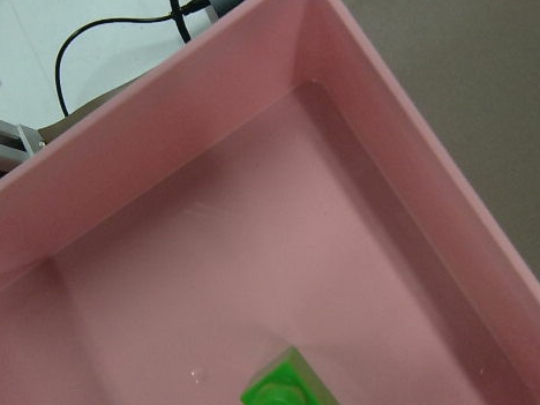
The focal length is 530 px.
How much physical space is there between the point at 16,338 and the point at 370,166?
0.240 metres

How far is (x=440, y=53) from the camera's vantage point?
305 mm

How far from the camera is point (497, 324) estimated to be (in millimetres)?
271

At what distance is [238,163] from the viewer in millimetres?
314

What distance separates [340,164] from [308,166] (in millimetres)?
18

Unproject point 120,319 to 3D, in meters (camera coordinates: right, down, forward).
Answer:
(-0.090, 0.070, 0.316)

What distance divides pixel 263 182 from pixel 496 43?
15.0cm

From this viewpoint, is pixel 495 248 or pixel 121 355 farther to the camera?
pixel 121 355

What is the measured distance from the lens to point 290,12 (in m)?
0.233

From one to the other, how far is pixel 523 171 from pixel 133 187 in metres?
0.216

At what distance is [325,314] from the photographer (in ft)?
0.981

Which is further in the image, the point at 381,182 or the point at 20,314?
the point at 20,314

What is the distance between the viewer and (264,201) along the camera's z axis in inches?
12.19

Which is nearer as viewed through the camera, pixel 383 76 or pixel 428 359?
pixel 383 76

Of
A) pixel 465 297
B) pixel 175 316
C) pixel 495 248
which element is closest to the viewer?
pixel 495 248

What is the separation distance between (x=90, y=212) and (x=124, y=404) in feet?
0.379

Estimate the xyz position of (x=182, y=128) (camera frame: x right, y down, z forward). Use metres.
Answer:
(-0.045, -0.038, 0.275)

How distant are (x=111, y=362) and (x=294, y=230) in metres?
0.136

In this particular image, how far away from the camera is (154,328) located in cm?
31.3

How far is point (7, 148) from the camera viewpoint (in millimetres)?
286

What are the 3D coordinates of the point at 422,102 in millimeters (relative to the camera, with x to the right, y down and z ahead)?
(86, -56, 304)

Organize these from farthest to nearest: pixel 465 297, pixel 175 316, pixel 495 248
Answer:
pixel 175 316 → pixel 465 297 → pixel 495 248

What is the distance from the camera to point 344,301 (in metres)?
0.298
